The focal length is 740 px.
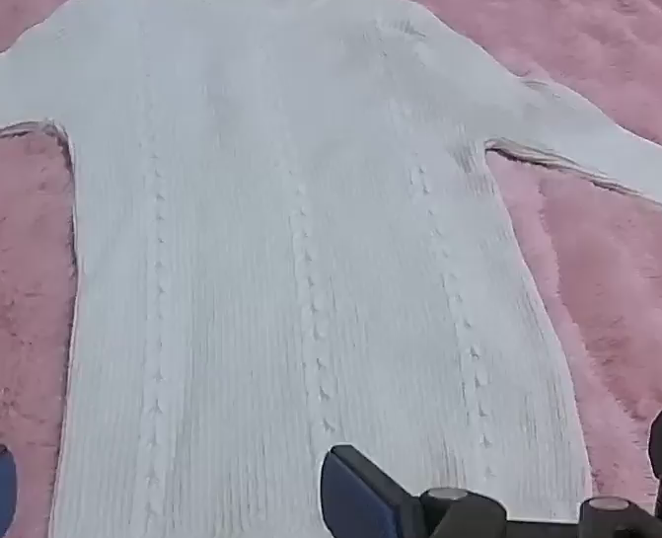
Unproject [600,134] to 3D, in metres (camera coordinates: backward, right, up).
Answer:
(-0.613, 0.239, 0.116)

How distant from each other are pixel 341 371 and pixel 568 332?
16.4cm

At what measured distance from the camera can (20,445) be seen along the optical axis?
0.355 metres

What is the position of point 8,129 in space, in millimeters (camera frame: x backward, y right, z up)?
(-492, -229, 103)

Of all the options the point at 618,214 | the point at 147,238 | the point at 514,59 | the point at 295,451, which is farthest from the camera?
the point at 514,59

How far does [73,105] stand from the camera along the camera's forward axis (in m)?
0.519

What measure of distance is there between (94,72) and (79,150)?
0.091 m

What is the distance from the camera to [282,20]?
2.071 ft

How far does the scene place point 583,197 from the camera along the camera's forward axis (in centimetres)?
56.1

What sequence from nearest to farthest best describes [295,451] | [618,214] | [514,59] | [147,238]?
[295,451] < [147,238] < [618,214] < [514,59]

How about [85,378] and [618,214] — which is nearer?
[85,378]

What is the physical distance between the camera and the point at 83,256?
436 mm

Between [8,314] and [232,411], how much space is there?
0.144 meters

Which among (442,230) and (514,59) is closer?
(442,230)

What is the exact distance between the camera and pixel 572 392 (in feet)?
1.414

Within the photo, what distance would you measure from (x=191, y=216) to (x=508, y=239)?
0.713ft

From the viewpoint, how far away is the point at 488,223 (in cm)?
51.4

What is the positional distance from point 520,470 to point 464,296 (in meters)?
0.118

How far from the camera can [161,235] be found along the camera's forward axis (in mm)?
458

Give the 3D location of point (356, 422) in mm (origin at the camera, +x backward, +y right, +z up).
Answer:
(-400, 15, -83)

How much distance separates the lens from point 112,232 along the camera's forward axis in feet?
1.485

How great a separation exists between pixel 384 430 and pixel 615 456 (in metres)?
0.151
